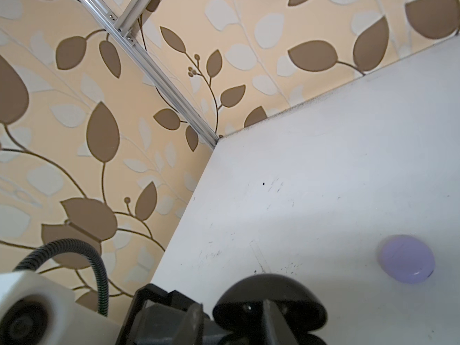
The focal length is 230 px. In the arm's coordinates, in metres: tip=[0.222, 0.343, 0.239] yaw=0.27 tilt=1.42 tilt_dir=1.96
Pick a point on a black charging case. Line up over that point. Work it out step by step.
Black charging case: pixel (268, 298)
Spot straight below the gripper: (235, 319)
Offset right in the picture ≈ 0.016 m
Offset up in the picture ≈ 0.003 m
Picture right, in the arm's axes = (cos(yaw), sin(yaw)) = (cos(0.27), sin(0.27)) = (0.964, 0.267)
Picture up, in the arm's axes = (-sin(yaw), cos(yaw)) = (-0.267, 0.964)
Move = offset right * picture right + offset up * picture up = 0.016 * (0.964, 0.267) + 0.003 * (-0.267, 0.964) = (0.015, 0.007) m
Goal = tip + move = (0.222, 0.343) + (0.015, 0.007) = (0.237, 0.350) m
Distance to move = sqrt(0.015^2 + 0.007^2) = 0.017 m
Lined up already (within 0.02 m)? 0.017 < 0.02, so yes
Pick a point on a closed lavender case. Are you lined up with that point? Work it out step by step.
Closed lavender case: pixel (405, 258)
Spot straight below the gripper: (235, 319)
Offset right in the picture ≈ 0.078 m
Offset up in the picture ≈ 0.117 m
Picture right, in the arm's axes = (cos(yaw), sin(yaw)) = (cos(0.27), sin(0.27)) = (0.964, 0.267)
Picture up, in the arm's axes = (-sin(yaw), cos(yaw)) = (-0.267, 0.964)
Move = offset right * picture right + offset up * picture up = 0.078 * (0.964, 0.267) + 0.117 * (-0.267, 0.964) = (0.044, 0.134) m
Goal = tip + move = (0.222, 0.343) + (0.044, 0.134) = (0.266, 0.477) m
Distance to move = sqrt(0.044^2 + 0.134^2) = 0.141 m
Lined up (within 0.02 m)? 0.141 >= 0.02, so no
